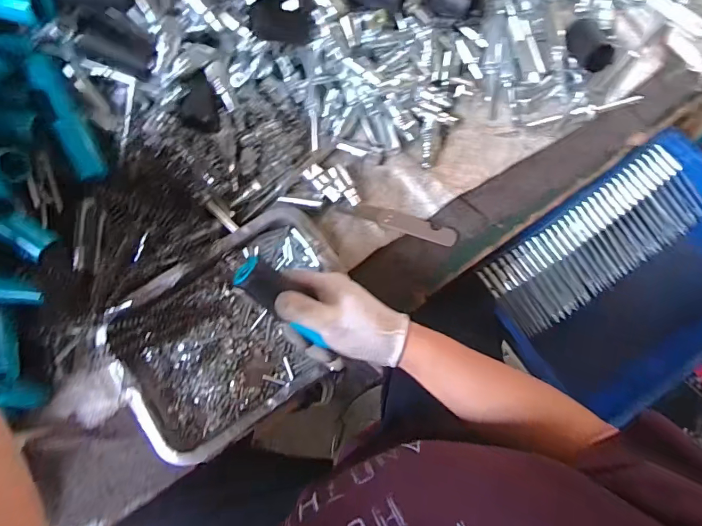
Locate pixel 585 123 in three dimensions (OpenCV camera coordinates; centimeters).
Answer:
(26.2, -15.6, 47.7)

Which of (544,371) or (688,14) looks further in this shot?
(544,371)

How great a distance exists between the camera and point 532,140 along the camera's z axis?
1.593ft

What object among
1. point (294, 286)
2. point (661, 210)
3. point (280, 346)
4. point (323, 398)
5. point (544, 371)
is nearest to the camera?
point (294, 286)

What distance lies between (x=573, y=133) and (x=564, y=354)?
53.7 centimetres

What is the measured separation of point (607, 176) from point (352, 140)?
1.458 ft

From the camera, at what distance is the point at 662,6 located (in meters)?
0.493

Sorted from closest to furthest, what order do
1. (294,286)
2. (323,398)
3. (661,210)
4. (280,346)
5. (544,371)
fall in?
(294,286)
(280,346)
(544,371)
(661,210)
(323,398)

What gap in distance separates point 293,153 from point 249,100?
7.4 centimetres

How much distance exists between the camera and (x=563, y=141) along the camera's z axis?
1.574 feet

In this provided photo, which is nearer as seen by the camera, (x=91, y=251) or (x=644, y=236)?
(x=91, y=251)

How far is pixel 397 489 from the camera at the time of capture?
1.138 feet

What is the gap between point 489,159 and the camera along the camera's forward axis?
1.613 feet

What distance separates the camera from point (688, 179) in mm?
673

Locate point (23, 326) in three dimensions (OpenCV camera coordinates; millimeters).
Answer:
(-337, 65, 438)

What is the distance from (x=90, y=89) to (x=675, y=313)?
36.21 inches

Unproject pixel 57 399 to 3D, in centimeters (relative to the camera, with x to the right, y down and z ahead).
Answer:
(-33.0, 15.4, 47.9)

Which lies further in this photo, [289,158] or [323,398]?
[323,398]

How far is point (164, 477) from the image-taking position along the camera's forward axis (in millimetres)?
459

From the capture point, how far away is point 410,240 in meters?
0.480

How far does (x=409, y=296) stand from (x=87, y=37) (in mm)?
425

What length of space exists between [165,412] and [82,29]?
397mm

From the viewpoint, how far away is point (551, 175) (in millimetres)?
479
